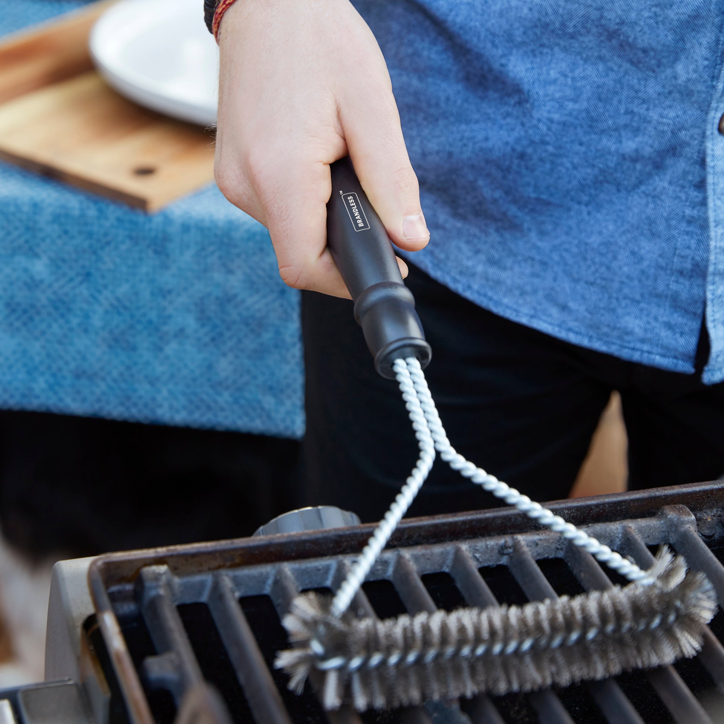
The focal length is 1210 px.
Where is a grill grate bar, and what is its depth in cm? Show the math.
Pixel: (166, 635)
Edge pixels: (150, 565), (179, 704)
Apparent span = √((179 - 150)² + (704 - 565)²) = 142 px
True span ≈ 5.9 cm
Depth = focal length · true span / apparent span = 1210 · 5.9 / 142 = 50.3 cm
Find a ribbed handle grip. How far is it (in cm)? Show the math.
Pixel: (372, 273)
Edge pixels: (333, 163), (394, 375)
Apparent span = √((394 - 333)² + (375 - 163)²) = 221 px
True span ≈ 10.9 cm
Depth = focal length · true span / apparent span = 1210 · 10.9 / 221 = 59.7 cm
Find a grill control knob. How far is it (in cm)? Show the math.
Pixel: (309, 520)
Edge pixels: (256, 529), (358, 515)
Apparent span = √((358 - 256)² + (529 - 515)²) = 103 px
True span ≈ 5.1 cm
Depth = focal length · true span / apparent span = 1210 · 5.1 / 103 = 59.9 cm
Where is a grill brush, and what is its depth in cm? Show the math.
Pixel: (466, 631)
Edge pixels: (331, 166), (540, 687)
Apparent span = √((540 - 331)² + (687 - 166)²) = 561 px
True span ≈ 24.0 cm
Depth = focal length · true span / apparent span = 1210 · 24.0 / 561 = 51.8 cm
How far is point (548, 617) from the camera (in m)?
0.513
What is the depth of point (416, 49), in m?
0.779
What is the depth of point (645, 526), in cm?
57.5
